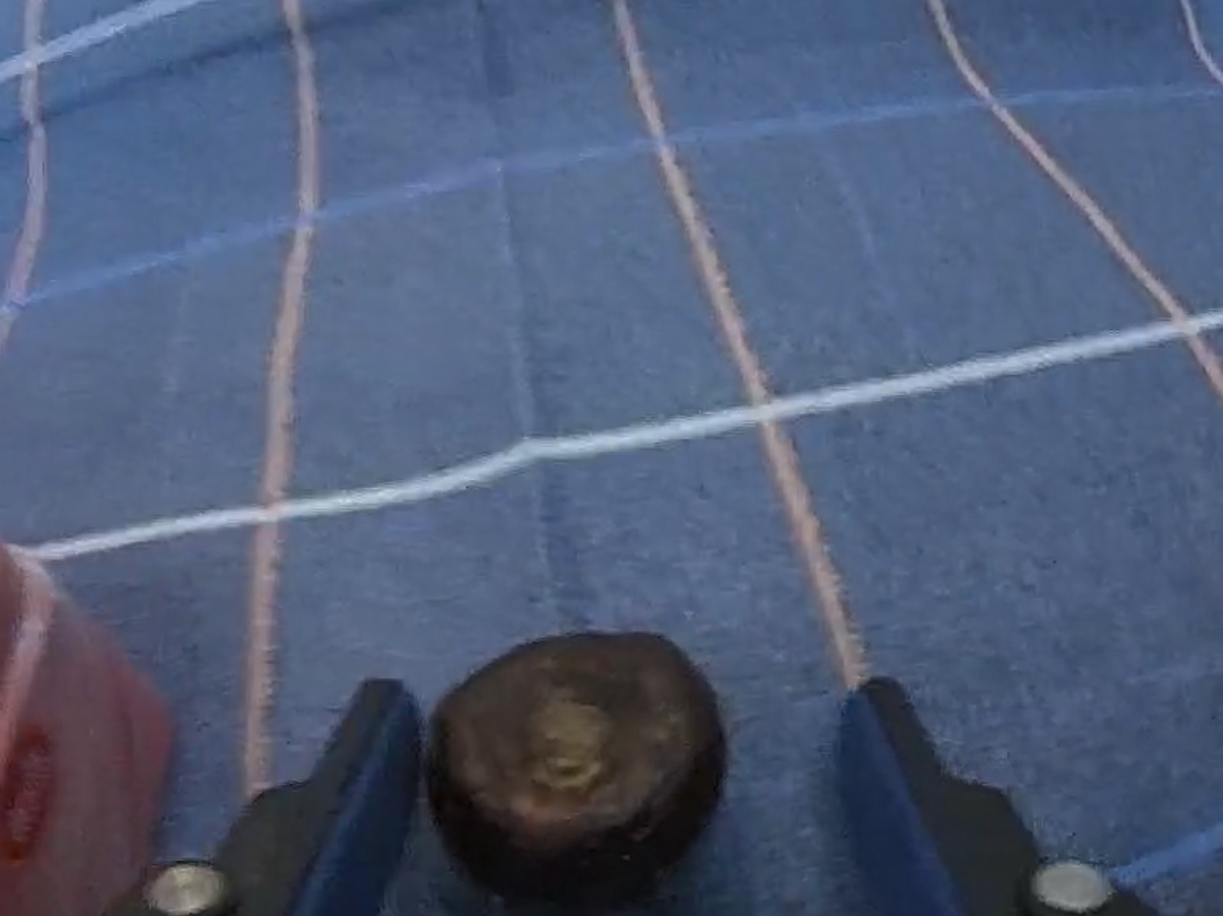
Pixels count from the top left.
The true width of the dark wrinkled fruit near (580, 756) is 3.5 centimetres.
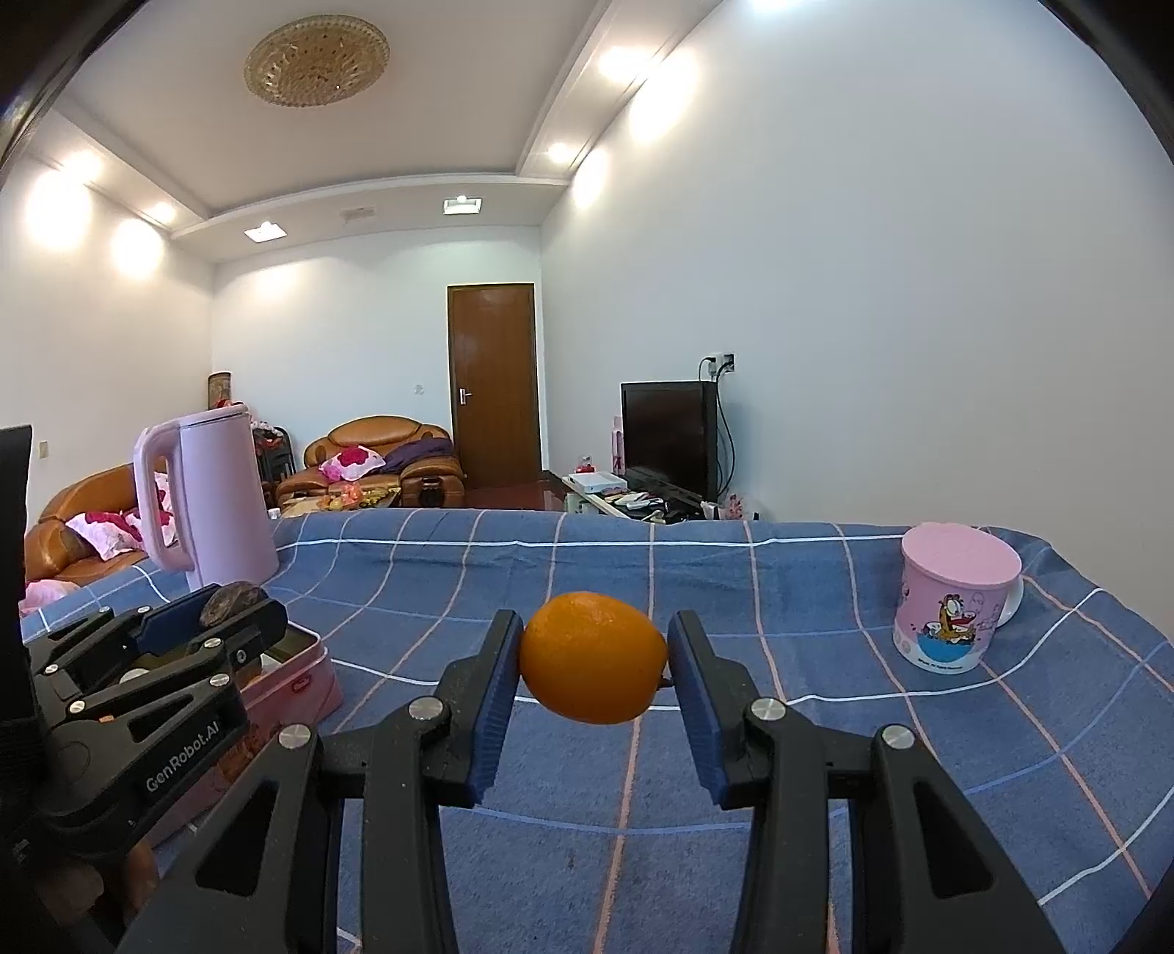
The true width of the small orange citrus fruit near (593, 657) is 3.6 centimetres.
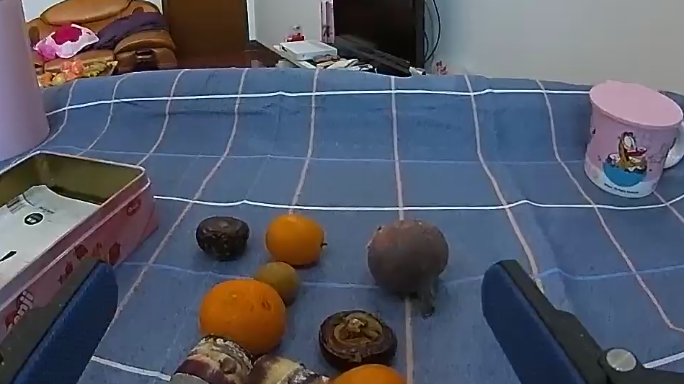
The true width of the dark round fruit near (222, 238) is 3.6 centimetres.
